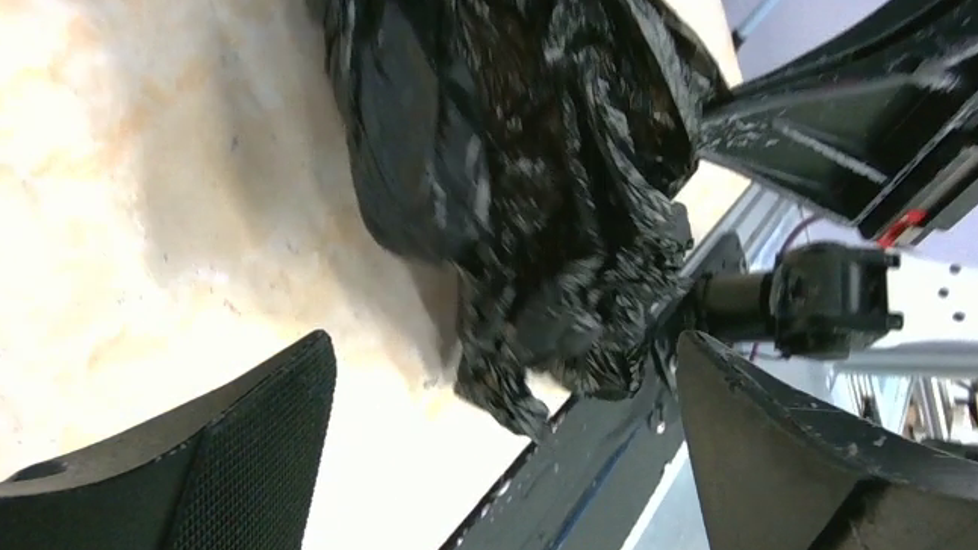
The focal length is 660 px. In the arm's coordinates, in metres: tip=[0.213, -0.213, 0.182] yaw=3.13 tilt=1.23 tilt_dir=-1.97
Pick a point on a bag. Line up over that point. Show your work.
Bag: at (504, 128)
Where the gripper would land: (200, 364)
Gap right in the image ≈ 0.055 m
Gap up in the image ≈ 0.085 m
Image right, in the arm's axes = (cos(yaw), sin(yaw)) = (cos(3.13), sin(3.13)) = (-1.000, 0.012)
Image up, in the arm's axes = (-sin(yaw), cos(yaw)) = (-0.012, -1.000)
Move = gap right × image right + gap up × image up = 0.055 × (-1.000, 0.012) + 0.085 × (-0.012, -1.000) = (-0.056, -0.084) m
New position = tip + move = (0.213, -0.213) + (-0.056, -0.084) = (0.157, -0.297) m
Length of the move = √((-0.056)² + (-0.084)²) = 0.101 m
Lined up before the move (within 0.02 m)? 0.101 ≥ 0.02, so no
